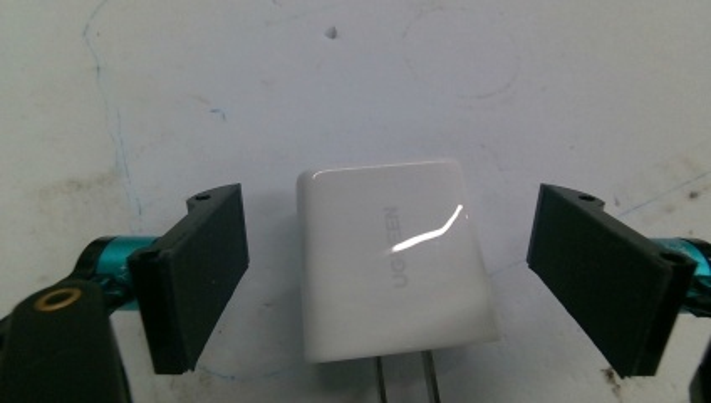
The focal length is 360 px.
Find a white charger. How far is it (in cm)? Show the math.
Position in the image: (396, 289)
Edge pixels: (382, 166), (402, 351)
Apparent size = √((402 − 382)² + (351 − 166)²) = 186 px
Real size ≈ 4.5 cm
Distance from the camera = focal length × real size / apparent size = 360 × 4.5 / 186 = 8.7 cm
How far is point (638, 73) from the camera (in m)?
0.152
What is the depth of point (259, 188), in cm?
12.2
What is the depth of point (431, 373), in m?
0.102
